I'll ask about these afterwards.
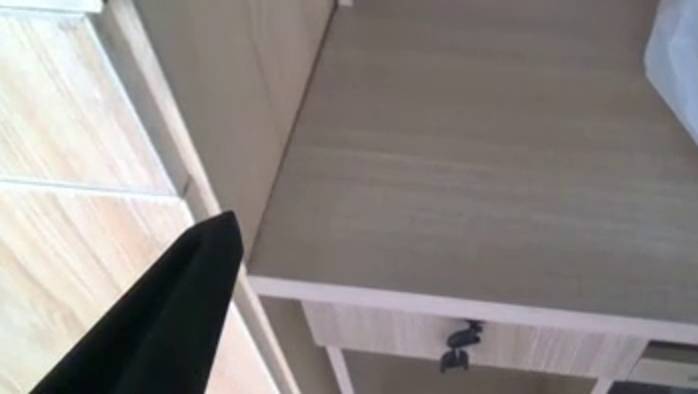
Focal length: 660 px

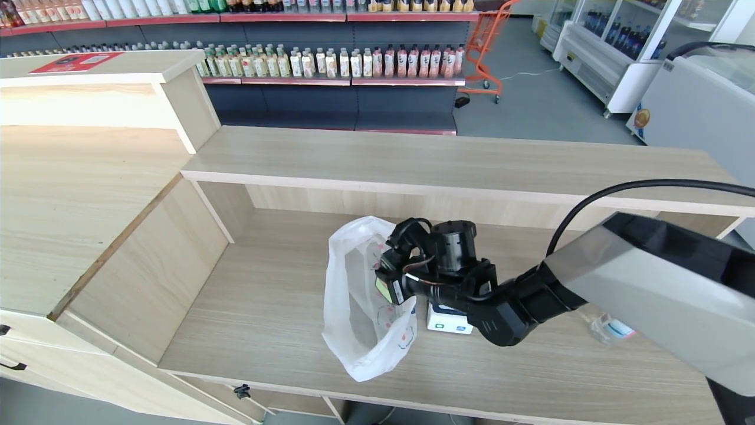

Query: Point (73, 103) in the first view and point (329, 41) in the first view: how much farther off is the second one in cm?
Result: 29.3 cm.
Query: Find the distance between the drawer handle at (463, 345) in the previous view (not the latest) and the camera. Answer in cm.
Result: 48.8 cm.
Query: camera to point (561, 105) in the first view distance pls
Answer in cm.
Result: 56.7 cm.
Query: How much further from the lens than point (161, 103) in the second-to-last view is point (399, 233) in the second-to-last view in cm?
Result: 13.7 cm.
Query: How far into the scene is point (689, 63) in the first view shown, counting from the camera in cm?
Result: 48.5 cm.
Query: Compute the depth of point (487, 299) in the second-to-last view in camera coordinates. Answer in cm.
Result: 45.3 cm.
